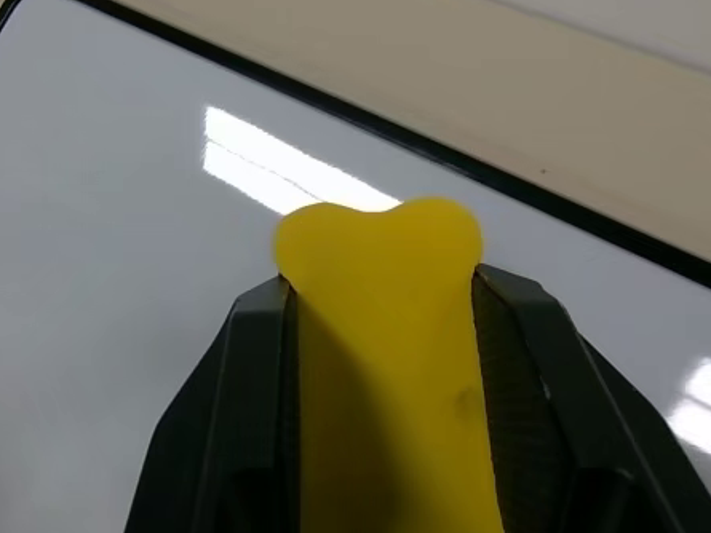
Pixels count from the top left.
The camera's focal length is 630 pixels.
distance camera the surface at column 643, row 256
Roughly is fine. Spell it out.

thirteen centimetres

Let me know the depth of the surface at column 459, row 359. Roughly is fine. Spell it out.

ten centimetres

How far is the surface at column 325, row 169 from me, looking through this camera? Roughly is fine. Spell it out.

fourteen centimetres

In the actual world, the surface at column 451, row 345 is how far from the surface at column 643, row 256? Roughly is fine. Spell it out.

six centimetres

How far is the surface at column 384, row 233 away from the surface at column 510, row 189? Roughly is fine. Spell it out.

four centimetres

